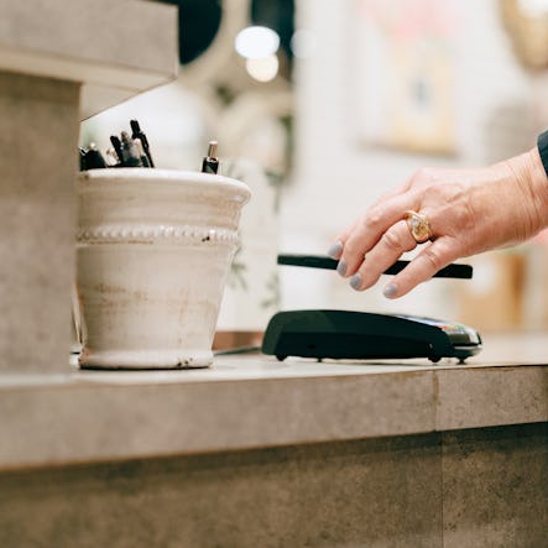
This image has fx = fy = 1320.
Q1. Work out how much farther the framed picture on wall located at (406,57) lies from the camera than the white ceramic cup located at (154,265) does.
A1. ~2.230 m

Q2. Work out how much farther the contactless card reader located at (365,337) lies from the camera than the spot at pixel (137,56) does.
A2. ~0.192 m

Q3. Work out how much farther the spot at pixel (308,155) lies from the camera than the spot at pixel (145,61) does.
A3. ~2.098 m

Q4. what's the real distance the spot at pixel (308,155) to the white ceramic cup located at (154,265)
A4. ~2.031 m

